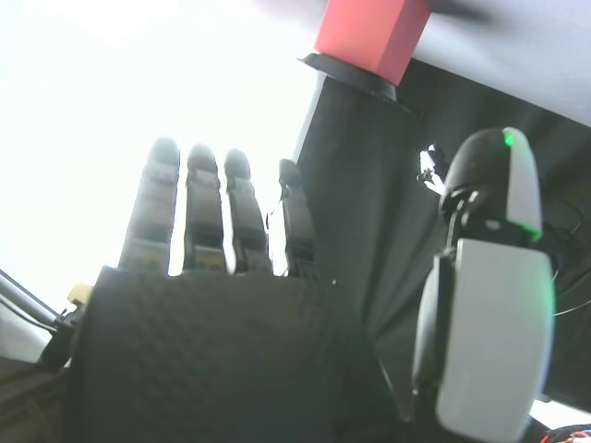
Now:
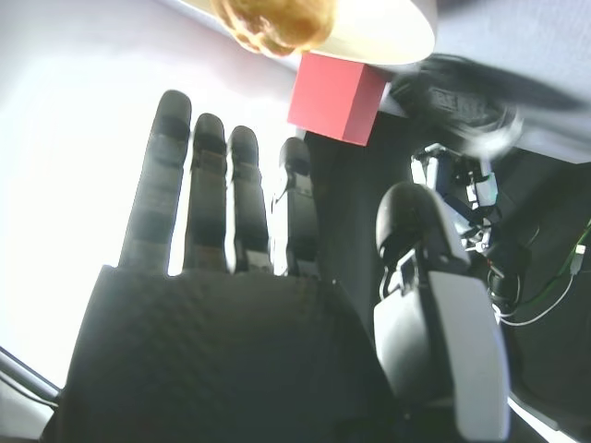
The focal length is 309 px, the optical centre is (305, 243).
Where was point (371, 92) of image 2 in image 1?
[413, 22]
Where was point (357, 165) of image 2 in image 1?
[378, 117]
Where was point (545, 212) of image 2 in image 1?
[570, 185]
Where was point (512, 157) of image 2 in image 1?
[547, 122]
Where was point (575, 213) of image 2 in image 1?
out of view
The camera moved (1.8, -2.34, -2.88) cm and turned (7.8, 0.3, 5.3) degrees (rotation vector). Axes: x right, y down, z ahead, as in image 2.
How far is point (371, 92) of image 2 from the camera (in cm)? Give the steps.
Match in image 1: (413, 22)
Lens distortion: too large to triangulate
Estimated depth ~ 51.0 cm
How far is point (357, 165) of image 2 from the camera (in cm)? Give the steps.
Match in image 1: (378, 117)
Lens distortion: small
With the camera's turn undone = (378, 117) rotated by (-7.8, -0.3, -5.3) degrees = (364, 158)
Disparity in x = 364 - 357 = 7 px, too small to triangulate
Estimated depth ~ 118.2 cm
